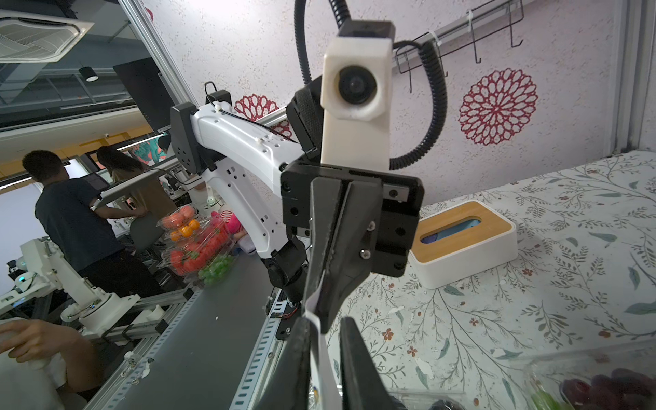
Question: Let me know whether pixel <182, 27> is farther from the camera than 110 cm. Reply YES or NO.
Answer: NO

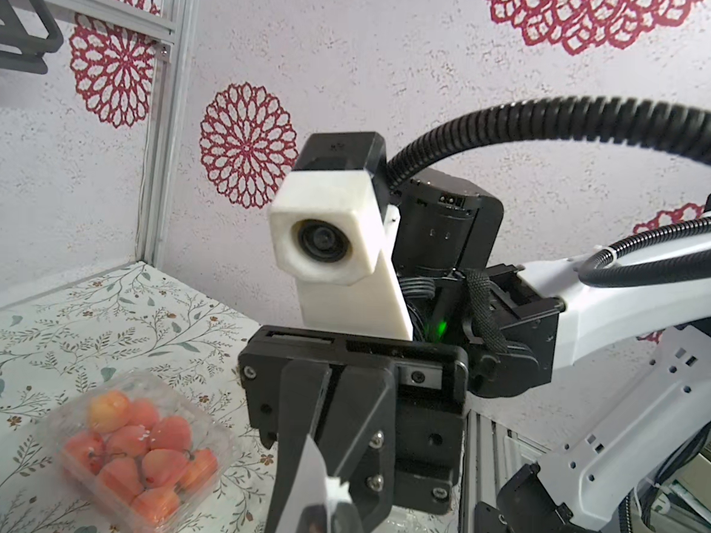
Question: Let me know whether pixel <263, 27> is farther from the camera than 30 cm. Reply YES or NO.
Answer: YES

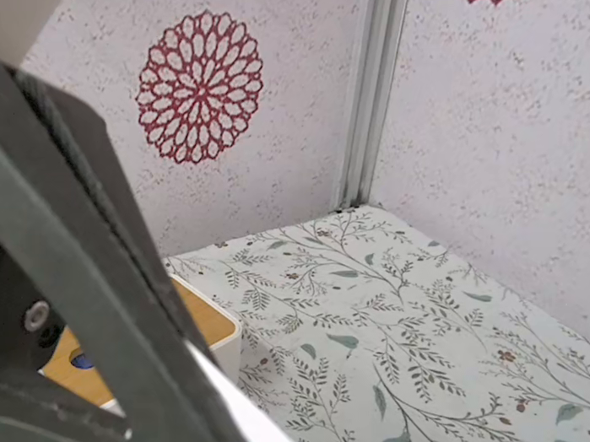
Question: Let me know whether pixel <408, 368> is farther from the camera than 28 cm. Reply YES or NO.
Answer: YES

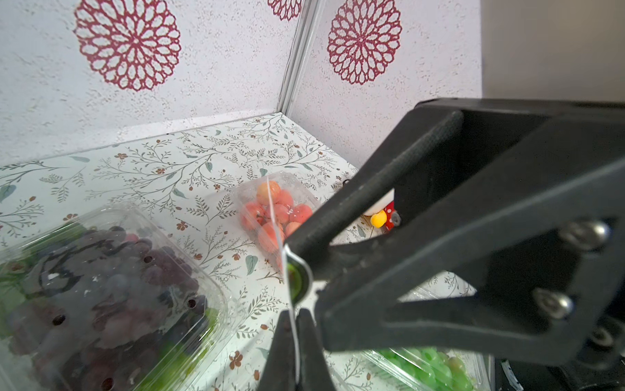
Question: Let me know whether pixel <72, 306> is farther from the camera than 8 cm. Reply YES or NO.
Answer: YES

